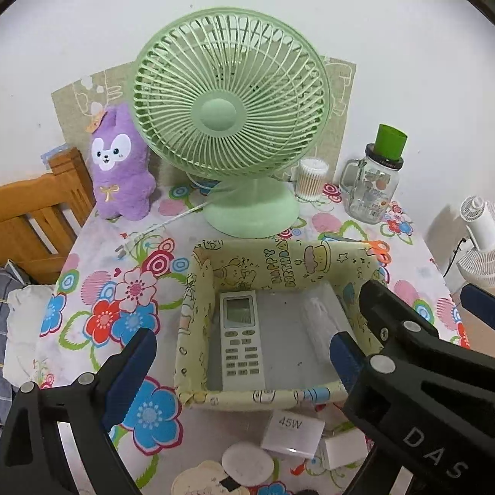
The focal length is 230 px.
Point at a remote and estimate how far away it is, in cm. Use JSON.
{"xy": [239, 325], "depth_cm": 25.4}
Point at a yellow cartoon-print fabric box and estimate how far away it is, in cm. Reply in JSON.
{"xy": [224, 265], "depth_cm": 25.7}
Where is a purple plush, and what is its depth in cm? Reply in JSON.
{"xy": [123, 182], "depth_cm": 35.0}
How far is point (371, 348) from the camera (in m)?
0.207
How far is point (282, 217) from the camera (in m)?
0.384
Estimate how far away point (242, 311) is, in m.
0.266
